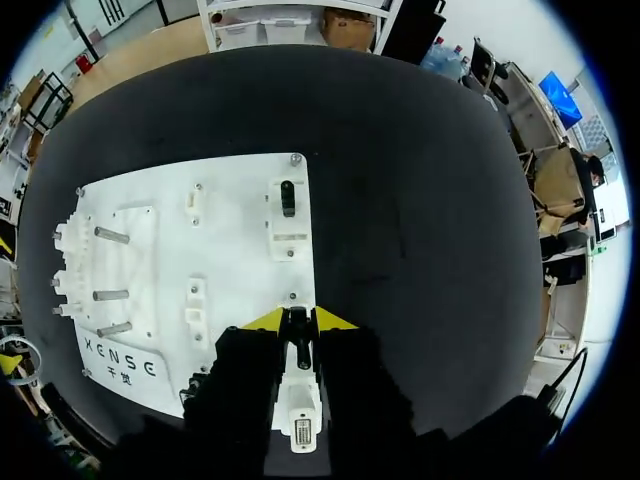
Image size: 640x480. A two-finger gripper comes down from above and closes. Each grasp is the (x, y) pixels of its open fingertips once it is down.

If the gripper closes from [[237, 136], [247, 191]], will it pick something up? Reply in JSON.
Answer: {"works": false, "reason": "misses"}

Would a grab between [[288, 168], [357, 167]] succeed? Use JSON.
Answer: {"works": false, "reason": "misses"}

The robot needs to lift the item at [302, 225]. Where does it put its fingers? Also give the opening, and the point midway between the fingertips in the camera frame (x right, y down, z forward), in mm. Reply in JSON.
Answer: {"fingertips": [[265, 208], [311, 209]], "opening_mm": 32, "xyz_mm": [-14, -17, 146]}

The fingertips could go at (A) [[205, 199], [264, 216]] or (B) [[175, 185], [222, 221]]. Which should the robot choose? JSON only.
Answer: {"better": "B", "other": "finger_hits_object"}

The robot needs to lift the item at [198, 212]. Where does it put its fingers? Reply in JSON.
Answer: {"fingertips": [[182, 199], [215, 203]]}

